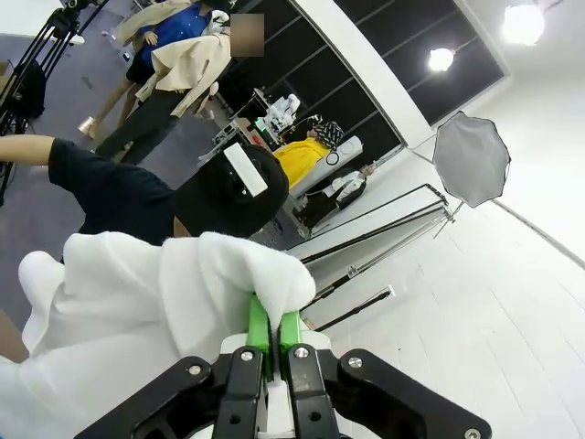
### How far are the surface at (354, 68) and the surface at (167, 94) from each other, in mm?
4229mm

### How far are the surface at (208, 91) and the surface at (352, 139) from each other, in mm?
3258mm

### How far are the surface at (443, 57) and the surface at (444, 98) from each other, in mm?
987mm

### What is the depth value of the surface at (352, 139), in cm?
About 511.5cm from the camera.

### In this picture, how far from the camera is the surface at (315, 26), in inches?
Maybe 204.9in.

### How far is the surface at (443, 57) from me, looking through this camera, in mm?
Around 4208mm.

